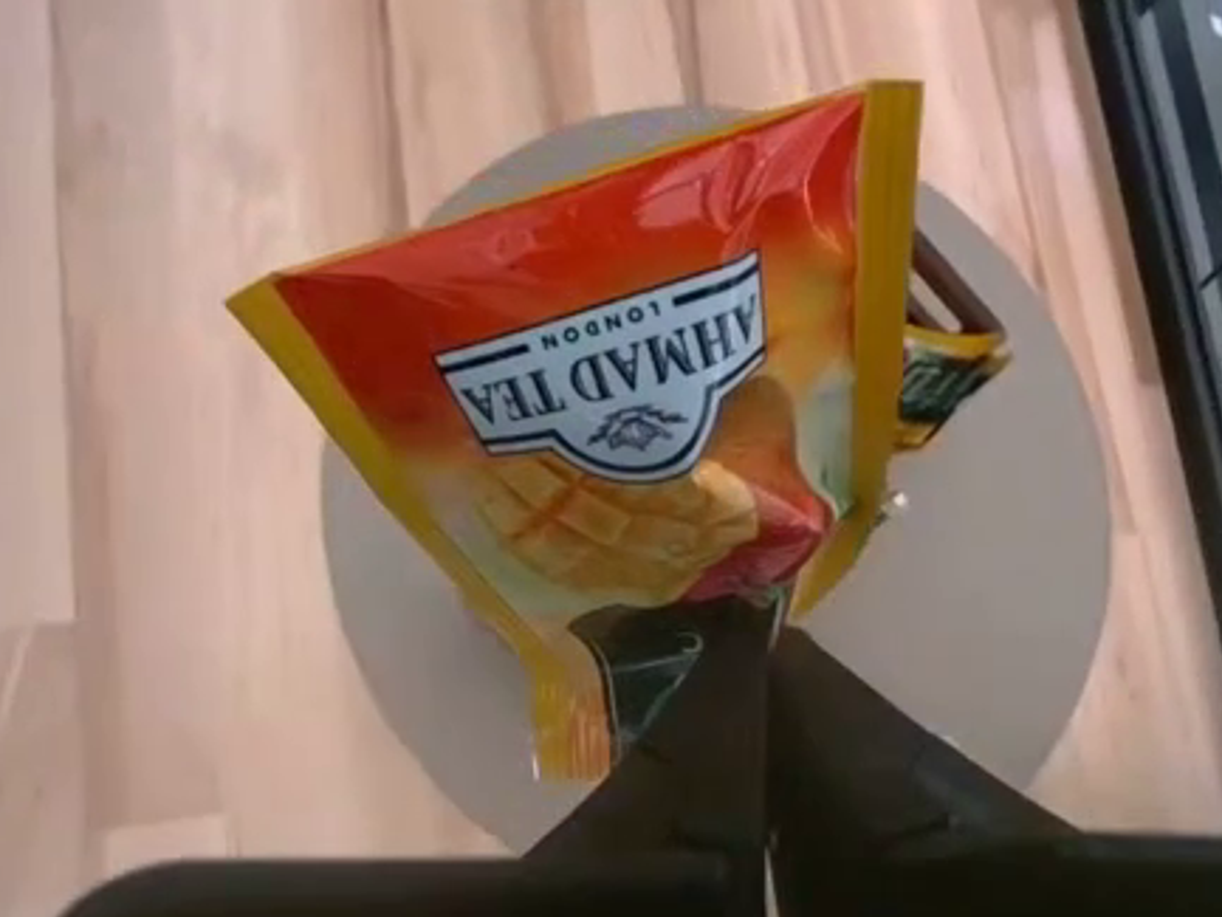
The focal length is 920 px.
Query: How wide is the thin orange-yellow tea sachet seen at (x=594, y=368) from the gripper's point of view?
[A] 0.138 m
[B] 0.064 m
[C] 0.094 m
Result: B
